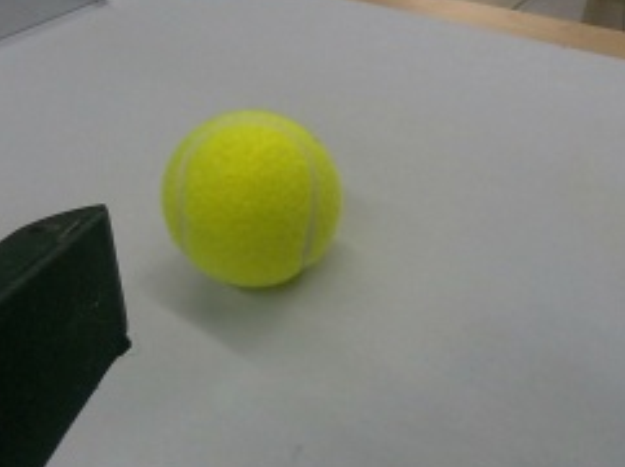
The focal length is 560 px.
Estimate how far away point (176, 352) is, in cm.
20.3
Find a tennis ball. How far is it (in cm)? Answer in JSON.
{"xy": [251, 184], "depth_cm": 18.5}
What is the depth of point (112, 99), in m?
0.348
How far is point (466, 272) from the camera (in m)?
0.229
